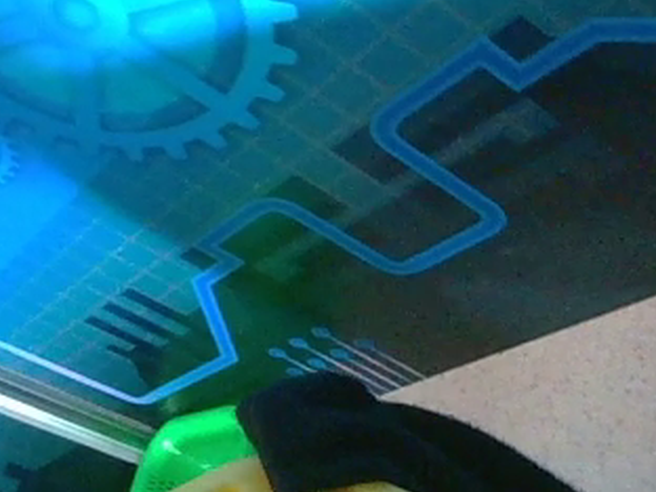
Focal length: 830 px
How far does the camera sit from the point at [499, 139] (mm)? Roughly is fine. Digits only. 559
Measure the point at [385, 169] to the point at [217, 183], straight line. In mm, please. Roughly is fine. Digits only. 135
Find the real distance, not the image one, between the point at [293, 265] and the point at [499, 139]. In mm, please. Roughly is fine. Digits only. 237
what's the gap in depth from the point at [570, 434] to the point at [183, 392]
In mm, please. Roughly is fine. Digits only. 299
